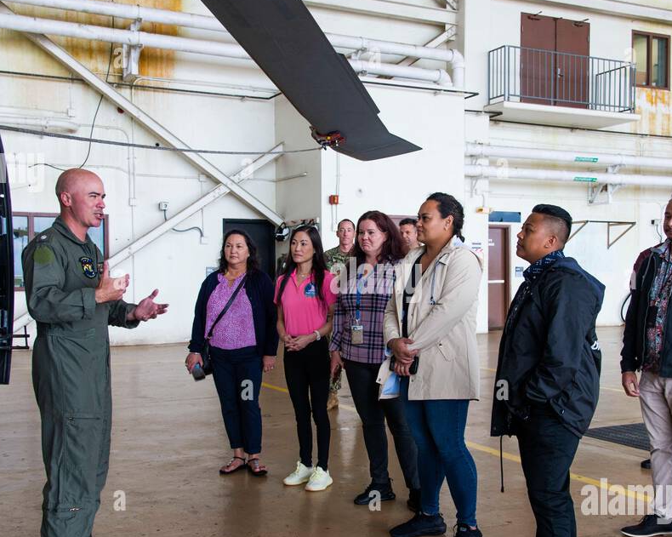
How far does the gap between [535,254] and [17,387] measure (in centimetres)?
773

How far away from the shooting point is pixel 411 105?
14.1 meters

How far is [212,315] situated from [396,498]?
1661 millimetres

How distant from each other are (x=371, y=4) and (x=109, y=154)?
566 cm

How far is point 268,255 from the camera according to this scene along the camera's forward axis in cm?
1516

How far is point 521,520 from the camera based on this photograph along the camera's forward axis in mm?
4170

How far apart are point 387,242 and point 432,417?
4.43ft

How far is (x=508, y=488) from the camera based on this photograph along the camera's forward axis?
487 centimetres

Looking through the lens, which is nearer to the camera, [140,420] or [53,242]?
[53,242]

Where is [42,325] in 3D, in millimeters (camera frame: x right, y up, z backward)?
(-1248, -247, -3423)

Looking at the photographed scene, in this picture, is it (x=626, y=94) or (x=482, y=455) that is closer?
(x=482, y=455)

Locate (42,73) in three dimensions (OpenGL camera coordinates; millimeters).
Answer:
(-4695, 3101, -13122)

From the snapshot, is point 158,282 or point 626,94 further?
point 626,94

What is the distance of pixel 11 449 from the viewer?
6.03m

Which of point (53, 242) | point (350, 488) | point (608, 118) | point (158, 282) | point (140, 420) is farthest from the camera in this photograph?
point (608, 118)

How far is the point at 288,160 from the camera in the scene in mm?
14605

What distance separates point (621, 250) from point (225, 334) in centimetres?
1478

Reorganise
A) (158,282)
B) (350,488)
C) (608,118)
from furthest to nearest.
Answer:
1. (608,118)
2. (158,282)
3. (350,488)

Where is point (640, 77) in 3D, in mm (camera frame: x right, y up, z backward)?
(6900, 4330, -17853)

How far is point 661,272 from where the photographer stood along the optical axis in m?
3.90

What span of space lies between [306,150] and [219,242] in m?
2.34

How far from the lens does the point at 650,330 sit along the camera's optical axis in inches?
153

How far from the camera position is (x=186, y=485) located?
497 centimetres
